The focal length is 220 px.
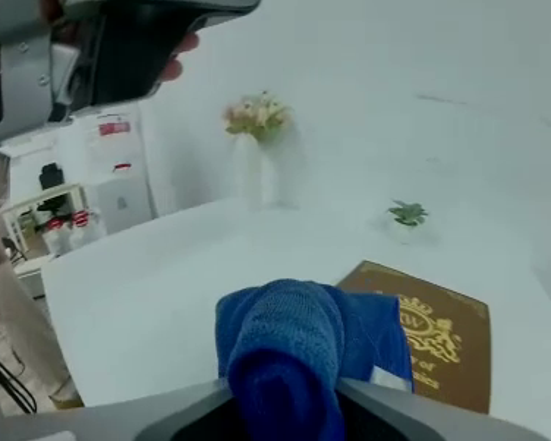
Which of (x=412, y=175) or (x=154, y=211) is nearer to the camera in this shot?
(x=412, y=175)

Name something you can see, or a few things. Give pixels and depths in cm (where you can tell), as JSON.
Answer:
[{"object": "cloth", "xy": [292, 350], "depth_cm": 7.0}, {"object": "white tag", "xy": [389, 380]}]

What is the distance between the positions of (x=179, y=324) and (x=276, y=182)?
525 millimetres

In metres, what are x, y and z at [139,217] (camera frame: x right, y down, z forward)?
(-0.722, -0.040, 1.113)

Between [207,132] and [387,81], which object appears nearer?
[387,81]

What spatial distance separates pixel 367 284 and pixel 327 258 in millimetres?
157

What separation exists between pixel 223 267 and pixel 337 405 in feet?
0.974

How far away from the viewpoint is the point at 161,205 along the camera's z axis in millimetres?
1145

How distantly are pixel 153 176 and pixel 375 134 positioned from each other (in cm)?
107.1

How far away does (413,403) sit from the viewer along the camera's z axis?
0.053 metres

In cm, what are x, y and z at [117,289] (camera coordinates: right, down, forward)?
(-24.3, 9.3, 29.0)

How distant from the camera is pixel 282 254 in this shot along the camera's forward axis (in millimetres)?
381

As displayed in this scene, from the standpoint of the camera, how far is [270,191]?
2.318 ft

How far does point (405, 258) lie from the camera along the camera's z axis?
0.358 meters

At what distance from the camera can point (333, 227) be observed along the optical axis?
1.616 feet

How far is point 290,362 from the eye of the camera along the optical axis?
6.9cm

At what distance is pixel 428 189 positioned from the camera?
0.439m

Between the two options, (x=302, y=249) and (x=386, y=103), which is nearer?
(x=302, y=249)
